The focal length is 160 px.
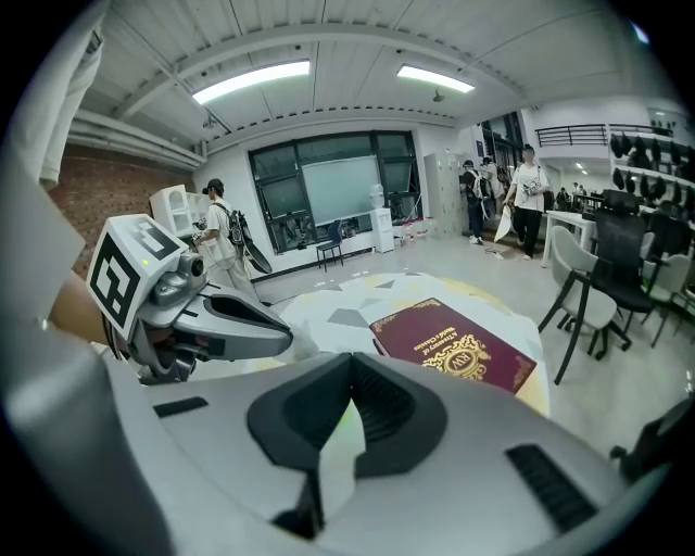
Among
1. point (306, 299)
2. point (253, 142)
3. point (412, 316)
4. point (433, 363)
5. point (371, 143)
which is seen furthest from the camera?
point (371, 143)

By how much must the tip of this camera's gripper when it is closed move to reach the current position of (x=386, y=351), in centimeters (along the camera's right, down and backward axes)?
(5.6, 6.1, -12.0)

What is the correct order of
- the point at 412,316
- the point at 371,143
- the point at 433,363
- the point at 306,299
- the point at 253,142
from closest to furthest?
the point at 433,363, the point at 412,316, the point at 306,299, the point at 253,142, the point at 371,143

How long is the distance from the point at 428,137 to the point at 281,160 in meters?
3.218

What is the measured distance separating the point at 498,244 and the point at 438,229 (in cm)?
130.8

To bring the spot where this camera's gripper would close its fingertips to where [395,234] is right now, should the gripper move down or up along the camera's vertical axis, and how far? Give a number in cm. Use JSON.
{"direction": "up", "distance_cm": 89.0}

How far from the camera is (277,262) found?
3081 mm

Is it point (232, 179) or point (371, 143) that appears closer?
point (232, 179)

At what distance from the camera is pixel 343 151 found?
2955mm

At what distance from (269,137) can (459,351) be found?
376.8 centimetres

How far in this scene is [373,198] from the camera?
2902mm

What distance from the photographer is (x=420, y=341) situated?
22.7 centimetres

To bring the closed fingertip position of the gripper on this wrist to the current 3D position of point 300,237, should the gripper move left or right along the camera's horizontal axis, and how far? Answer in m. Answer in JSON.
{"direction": "left", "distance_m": 1.132}

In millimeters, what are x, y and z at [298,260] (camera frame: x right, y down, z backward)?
(-1090, -284, -3144)

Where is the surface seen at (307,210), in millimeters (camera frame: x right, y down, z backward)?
(-936, -1333, -3197)

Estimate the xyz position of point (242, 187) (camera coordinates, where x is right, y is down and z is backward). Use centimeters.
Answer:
(-208.9, -165.0, -253.9)

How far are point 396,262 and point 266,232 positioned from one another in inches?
101.47

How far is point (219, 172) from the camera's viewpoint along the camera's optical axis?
7.488ft

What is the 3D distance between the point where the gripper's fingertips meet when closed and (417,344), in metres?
0.164

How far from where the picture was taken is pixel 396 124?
8.821 ft

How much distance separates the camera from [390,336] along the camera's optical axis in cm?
25.1

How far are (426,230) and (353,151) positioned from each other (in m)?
2.330

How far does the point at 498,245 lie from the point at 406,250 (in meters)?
1.800

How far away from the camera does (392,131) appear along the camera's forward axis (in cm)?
296.6

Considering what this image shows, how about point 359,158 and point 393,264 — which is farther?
point 359,158

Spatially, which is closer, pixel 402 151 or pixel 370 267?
pixel 370 267

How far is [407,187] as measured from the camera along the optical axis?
360.6 centimetres
